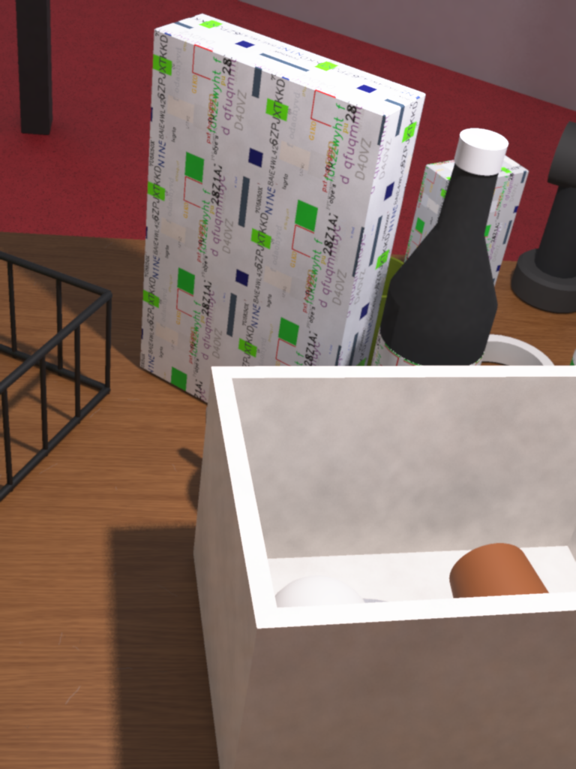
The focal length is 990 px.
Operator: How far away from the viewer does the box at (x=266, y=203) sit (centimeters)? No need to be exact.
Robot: 72
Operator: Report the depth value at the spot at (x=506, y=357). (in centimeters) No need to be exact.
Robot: 95
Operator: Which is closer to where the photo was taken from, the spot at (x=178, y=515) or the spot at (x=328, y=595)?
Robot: spot at (x=328, y=595)
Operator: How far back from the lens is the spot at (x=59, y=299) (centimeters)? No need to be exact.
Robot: 82
